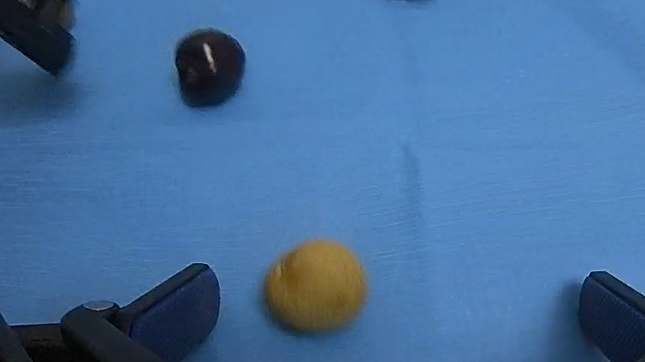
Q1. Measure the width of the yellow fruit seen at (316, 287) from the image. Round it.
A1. ~3 centimetres

